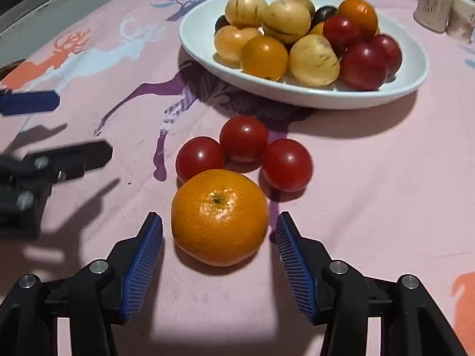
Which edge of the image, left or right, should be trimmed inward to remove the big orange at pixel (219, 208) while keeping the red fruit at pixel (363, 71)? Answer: Left
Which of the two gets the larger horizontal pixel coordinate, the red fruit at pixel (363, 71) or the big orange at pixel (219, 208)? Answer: The red fruit
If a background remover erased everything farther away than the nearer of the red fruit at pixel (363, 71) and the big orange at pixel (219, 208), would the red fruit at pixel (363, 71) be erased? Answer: Yes
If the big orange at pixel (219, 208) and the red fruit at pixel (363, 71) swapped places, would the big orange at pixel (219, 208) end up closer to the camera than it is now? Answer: No
